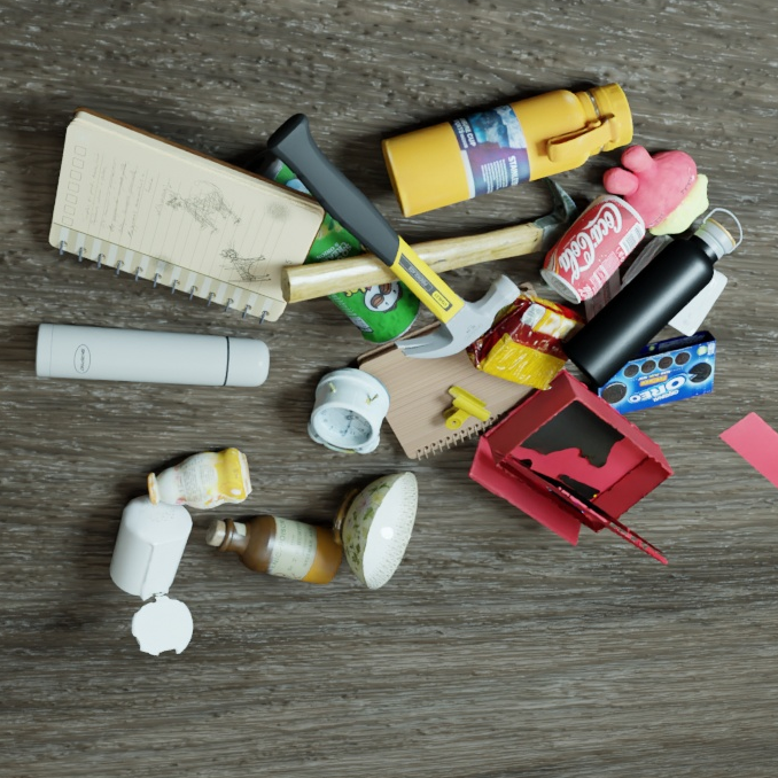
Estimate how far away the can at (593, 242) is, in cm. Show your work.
Edge pixels: (630, 205), (556, 291)
Physical size across the view ≈ 11.7 cm
Apparent size = √((630 − 556)² + (291 − 205)²) = 113 px
Focal length ≈ 1050 px
Depth = focal length × physical size ÷ apparent size = 1050 × 11.7 ÷ 113 = 108.7 cm
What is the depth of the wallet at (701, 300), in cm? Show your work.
Edge pixels: (635, 258), (710, 310)
Physical size across the view ≈ 10.4 cm
Apparent size = √((710 − 635)² + (310 − 258)²) = 91 px
Depth = focal length × physical size ÷ apparent size = 1050 × 10.4 ÷ 91 = 120.0 cm
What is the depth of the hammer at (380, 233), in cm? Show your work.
Edge pixels: (267, 140), (493, 321)
Physical size across the view ≈ 26.3 cm
Apparent size = √((493 − 267)² + (321 − 140)²) = 290 px
Depth = focal length × physical size ÷ apparent size = 1050 × 26.3 ÷ 290 = 95.2 cm
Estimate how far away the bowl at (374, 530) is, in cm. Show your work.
Edge pixels: (401, 472), (371, 589)
Physical size across the view ≈ 14.4 cm
Apparent size = √((401 − 371)² + (589 − 472)²) = 121 px
Depth = focal length × physical size ÷ apparent size = 1050 × 14.4 ÷ 121 = 125.0 cm
